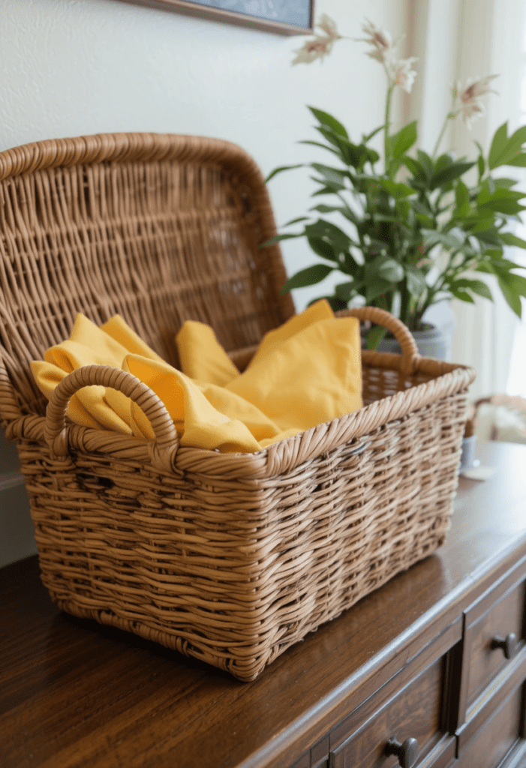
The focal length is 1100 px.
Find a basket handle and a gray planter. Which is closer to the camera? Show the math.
Basket handle: pixel (127, 388), depth ≈ 96.6 cm
Gray planter: pixel (425, 343), depth ≈ 146.8 cm
Comparison: 96.6 < 146.8
Closer: basket handle
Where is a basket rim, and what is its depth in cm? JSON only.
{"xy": [275, 451], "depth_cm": 95.7}
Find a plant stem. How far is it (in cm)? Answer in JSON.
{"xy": [388, 125], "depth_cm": 144.2}
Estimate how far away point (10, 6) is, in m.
1.209
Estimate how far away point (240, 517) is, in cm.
95.6
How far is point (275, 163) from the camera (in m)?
1.632
